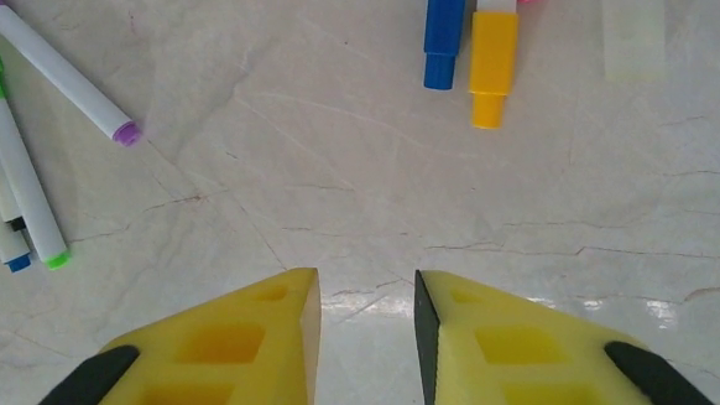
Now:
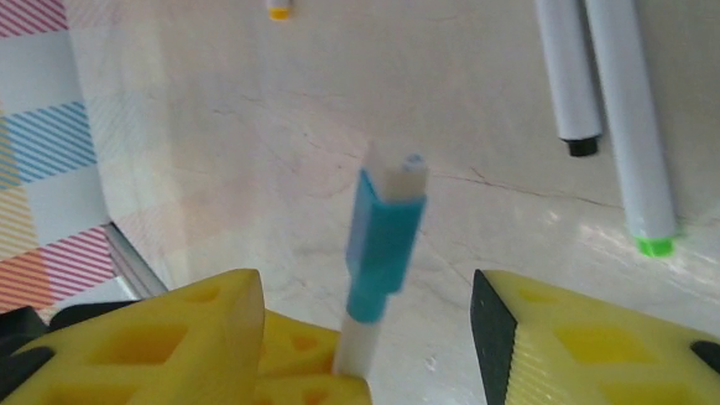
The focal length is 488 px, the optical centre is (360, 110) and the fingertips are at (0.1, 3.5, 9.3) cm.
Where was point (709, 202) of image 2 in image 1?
[75, 228]
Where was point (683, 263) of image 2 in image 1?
[82, 268]
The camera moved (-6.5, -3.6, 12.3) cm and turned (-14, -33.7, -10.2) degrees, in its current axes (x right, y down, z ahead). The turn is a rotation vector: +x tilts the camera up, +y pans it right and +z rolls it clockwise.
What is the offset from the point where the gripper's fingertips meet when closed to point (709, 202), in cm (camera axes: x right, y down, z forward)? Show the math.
Same point in image 1: (75, 228)
Lens distortion: small
Without the rotation = (75, 228) rotated by (14, 33.7, 10.2) degrees = (387, 76)
Disparity in x = 387 − 709 = -322 px
Pixels from centre = 387 − 360 = 27 px
Depth = (focal length × move right − pixels from centre × move ahead) ÷ disparity = (488 × (-6.5) − 27 × 12.3) ÷ (-322) = (-3172 − 332.1) ÷ (-322) = -3504.1 ÷ (-322) = 10.9 cm
Right of the camera = (x − centre x) × depth ÷ focal length = (709 − 360) × 10.9 ÷ 488 = 7.8 cm
Down from the camera = (y − centre y) × depth ÷ focal length = (202 − 110) × 10.9 ÷ 488 = 2.1 cm
Offset = (right, down, depth) − fingertips = (7.8, 2.1, 10.9) − (0.1, 3.5, 9.3) = (7.7, -1.4, 1.6) cm
Between the fingers? no
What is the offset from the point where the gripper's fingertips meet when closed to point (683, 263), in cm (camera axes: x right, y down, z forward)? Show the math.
Same point in image 1: (82, 268)
Lens distortion: small
Without the rotation = (82, 268) rotated by (14, 33.7, 10.2) degrees = (389, 110)
Disparity in x = 389 − 683 = -294 px
Pixels from centre = 389 − 360 = 29 px
Depth = (focal length × move right − pixels from centre × move ahead) ÷ disparity = (488 × (-6.5) − 29 × 12.3) ÷ (-294) = (-3172 − 356.7) ÷ (-294) = -3528.7 ÷ (-294) = 12.0 cm
Right of the camera ≈ 8.1 cm
Down from the camera ≈ 3.8 cm
Offset = (right, down, depth) − fingertips = (8.1, 3.8, 12.0) − (0.1, 3.5, 9.3) = (8.0, 0.3, 2.7) cm
Between the fingers? no
